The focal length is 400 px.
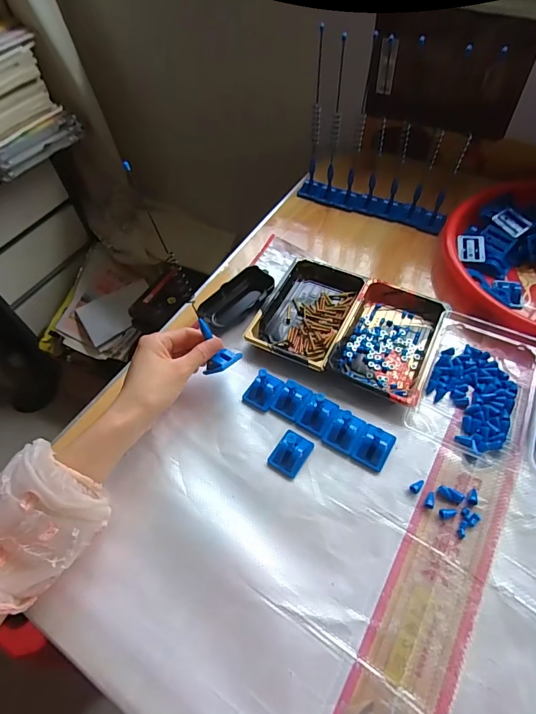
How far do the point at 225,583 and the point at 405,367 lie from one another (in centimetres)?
30.6

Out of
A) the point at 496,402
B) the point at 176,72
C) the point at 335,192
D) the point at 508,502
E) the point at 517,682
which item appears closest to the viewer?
the point at 517,682

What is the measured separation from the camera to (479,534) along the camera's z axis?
37.8 cm

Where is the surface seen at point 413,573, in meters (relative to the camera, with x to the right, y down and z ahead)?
(0.132, 0.196, 0.364)

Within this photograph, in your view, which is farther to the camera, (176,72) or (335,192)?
(176,72)

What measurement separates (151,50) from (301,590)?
116.2cm

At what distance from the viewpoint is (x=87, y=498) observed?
34.8 centimetres

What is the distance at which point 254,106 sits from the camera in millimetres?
1082

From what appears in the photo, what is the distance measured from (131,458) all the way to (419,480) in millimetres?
303

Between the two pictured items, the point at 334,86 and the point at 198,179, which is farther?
the point at 198,179

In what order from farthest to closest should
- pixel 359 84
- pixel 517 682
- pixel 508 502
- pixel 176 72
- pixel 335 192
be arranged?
pixel 176 72 → pixel 335 192 → pixel 359 84 → pixel 508 502 → pixel 517 682

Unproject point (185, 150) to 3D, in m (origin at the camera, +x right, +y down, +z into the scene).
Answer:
(-0.238, -0.593, 1.151)

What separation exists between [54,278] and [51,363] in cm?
34.1

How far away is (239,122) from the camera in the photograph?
111.0cm

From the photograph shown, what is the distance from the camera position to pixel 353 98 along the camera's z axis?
0.56 metres

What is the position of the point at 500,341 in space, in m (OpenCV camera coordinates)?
(0.285, -0.019, 0.492)

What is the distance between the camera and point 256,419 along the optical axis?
45.9 cm

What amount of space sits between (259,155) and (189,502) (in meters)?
1.05

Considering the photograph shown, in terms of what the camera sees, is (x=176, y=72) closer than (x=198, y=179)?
Yes

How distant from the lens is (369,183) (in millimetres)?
641

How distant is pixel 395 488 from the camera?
1.341 ft

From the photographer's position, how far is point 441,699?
314mm

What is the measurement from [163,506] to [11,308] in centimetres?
92.4
